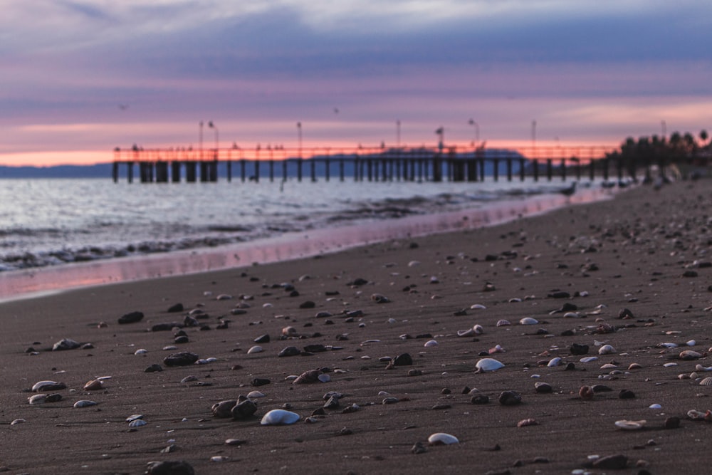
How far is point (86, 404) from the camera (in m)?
3.969
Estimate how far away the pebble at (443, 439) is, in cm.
300.4
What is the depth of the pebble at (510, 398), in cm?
350.0
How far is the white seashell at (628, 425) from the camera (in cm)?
301.8
